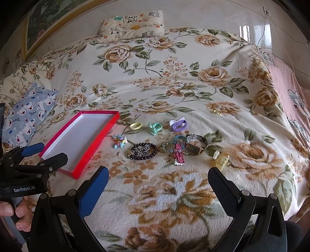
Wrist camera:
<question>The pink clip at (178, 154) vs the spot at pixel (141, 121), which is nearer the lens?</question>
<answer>pink clip at (178, 154)</answer>
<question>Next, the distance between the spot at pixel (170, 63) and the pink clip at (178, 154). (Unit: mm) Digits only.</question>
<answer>533</answer>
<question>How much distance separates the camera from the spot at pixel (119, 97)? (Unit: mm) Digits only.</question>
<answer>576</answer>
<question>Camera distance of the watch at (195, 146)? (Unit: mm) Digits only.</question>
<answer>243</answer>
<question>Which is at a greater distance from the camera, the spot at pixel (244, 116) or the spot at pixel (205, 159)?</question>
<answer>spot at pixel (244, 116)</answer>
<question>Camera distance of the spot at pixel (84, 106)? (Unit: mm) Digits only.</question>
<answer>564</answer>
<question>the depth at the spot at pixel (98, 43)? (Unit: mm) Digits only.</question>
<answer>520</answer>
